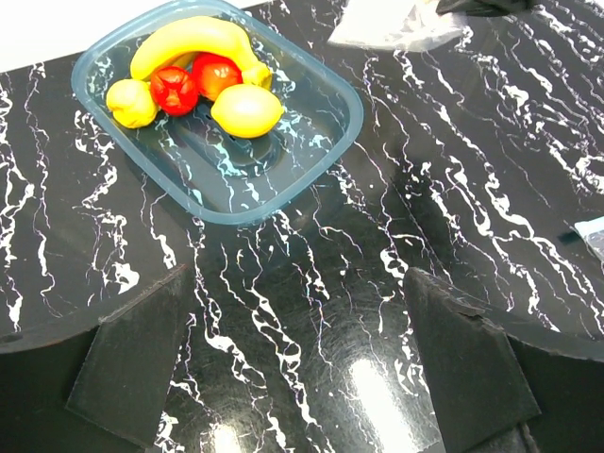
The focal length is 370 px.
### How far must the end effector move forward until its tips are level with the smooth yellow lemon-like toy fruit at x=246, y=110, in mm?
324

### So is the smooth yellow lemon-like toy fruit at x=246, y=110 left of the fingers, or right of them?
left

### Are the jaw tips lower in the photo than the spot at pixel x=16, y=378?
no

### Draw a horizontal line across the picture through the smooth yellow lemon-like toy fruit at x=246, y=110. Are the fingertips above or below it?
below

